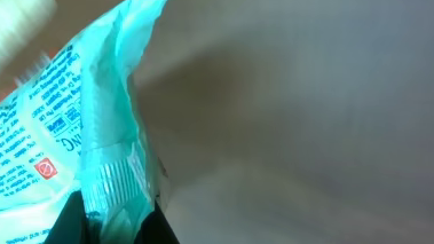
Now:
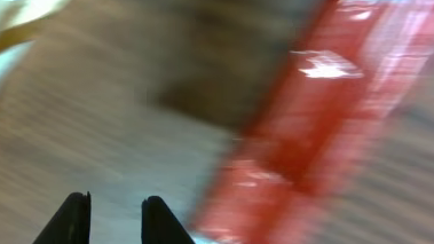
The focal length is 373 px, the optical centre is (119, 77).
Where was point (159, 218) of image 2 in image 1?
on the gripper
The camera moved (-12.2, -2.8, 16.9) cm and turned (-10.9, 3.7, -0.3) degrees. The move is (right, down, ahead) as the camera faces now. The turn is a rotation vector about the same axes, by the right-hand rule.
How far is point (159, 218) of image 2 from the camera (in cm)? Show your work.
Same point in image 1: it moves with the camera, so can't triangulate
Estimated depth ≈ 7.7 cm
